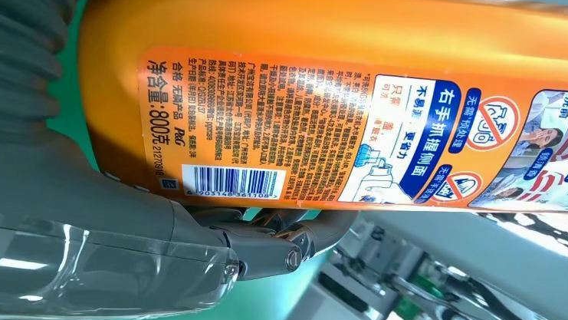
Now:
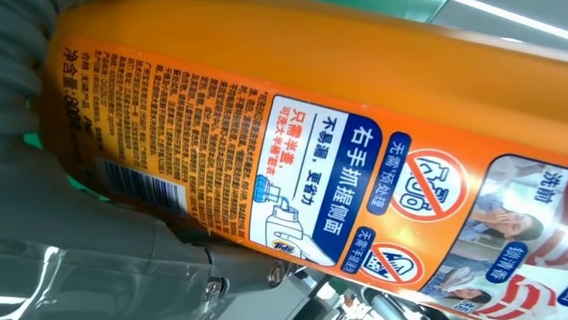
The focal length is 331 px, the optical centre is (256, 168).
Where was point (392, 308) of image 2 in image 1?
out of view
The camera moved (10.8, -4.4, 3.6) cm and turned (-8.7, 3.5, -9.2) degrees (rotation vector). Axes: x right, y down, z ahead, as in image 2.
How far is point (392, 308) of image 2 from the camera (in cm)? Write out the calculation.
Match in image 1: out of view, so can't triangulate
Depth ~ 144.1 cm
